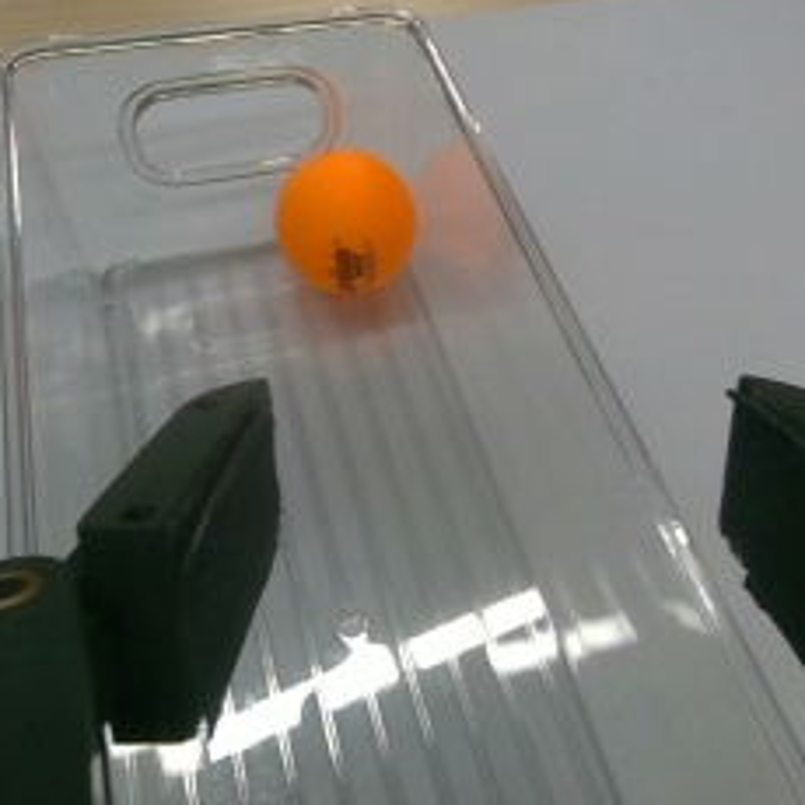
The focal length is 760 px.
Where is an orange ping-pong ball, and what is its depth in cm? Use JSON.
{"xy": [348, 215], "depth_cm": 20.3}
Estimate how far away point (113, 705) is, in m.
0.071
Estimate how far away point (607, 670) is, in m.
0.180
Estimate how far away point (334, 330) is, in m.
0.226
